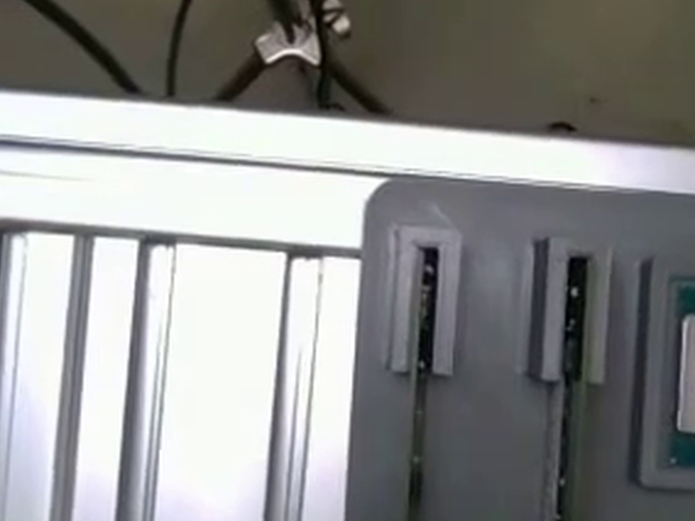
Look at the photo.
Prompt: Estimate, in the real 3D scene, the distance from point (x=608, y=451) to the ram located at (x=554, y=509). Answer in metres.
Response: 0.022 metres

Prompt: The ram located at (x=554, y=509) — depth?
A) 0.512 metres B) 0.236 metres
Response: B

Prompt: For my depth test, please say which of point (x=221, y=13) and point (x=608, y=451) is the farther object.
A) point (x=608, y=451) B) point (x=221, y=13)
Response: B

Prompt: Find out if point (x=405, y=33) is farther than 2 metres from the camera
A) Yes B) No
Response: B

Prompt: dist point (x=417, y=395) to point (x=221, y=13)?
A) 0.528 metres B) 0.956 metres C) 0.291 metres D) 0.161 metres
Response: B

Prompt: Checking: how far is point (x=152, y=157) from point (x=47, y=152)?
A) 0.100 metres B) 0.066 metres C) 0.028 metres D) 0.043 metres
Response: C

